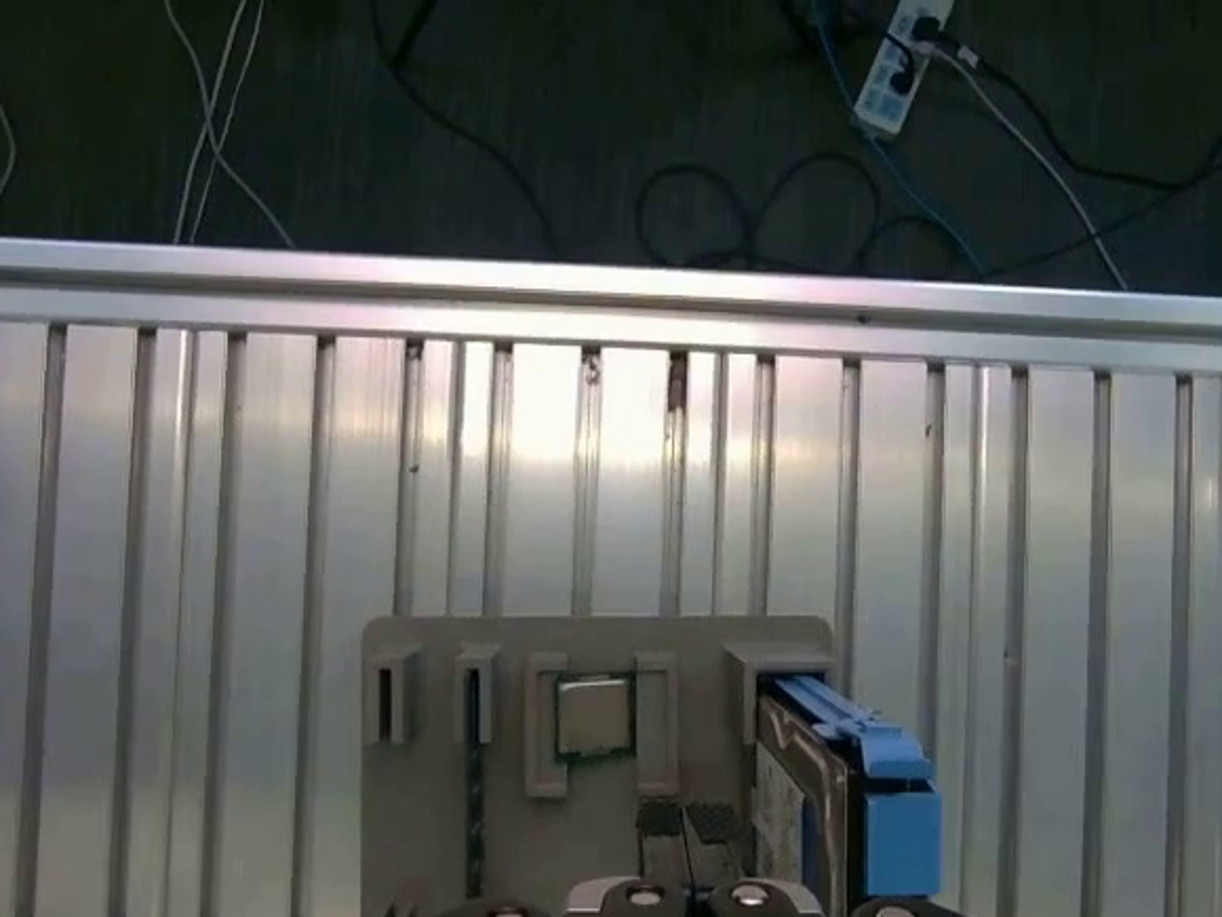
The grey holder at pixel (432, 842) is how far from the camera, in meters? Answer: Close to 0.362 m.
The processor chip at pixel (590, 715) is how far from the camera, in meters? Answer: Close to 0.357 m.
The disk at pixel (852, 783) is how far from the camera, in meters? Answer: Close to 0.222 m.
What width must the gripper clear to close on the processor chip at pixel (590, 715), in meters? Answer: 0.032 m, roughly.
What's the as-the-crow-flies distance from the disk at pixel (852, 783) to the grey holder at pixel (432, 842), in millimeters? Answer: Around 213 mm, point to point.
